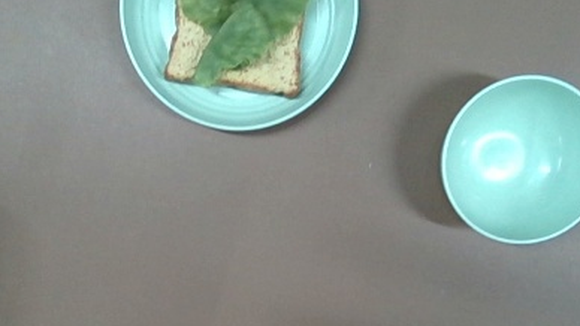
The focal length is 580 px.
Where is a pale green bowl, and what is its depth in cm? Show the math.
Location: (525, 162)
Edge pixels: (525, 75), (525, 243)
Size in the image = 243 - 75 = 168 px
Physical size ≈ 13.5 cm
Depth = focal length · physical size / size in the image = 580 · 13.5 / 168 = 46.6 cm
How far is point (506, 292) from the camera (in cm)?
53.7
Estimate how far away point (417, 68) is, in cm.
50.7
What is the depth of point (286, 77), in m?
0.489
